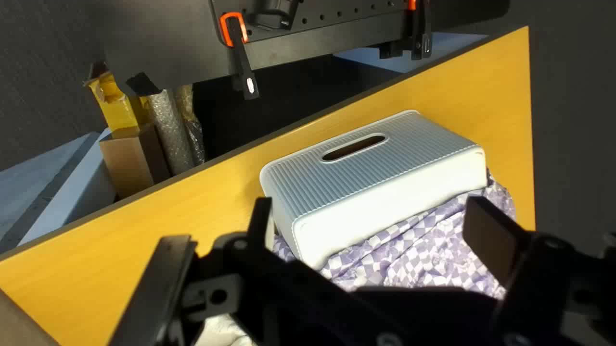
> the depth at the cloth located at (x=443, y=254)?
A. 1803 mm
B. 3537 mm
C. 919 mm
D. 468 mm
D. 468 mm
> What is the distance between the camera and the basket located at (x=395, y=206)?
A. 437 mm
B. 704 mm
A. 437 mm
> Depth of point (x=19, y=237) from the viewer?
A. 345 mm
B. 600 mm
B. 600 mm
> Along the viewing direction, how far away is point (x=299, y=255)?
A. 1791 mm
B. 432 mm
C. 879 mm
B. 432 mm
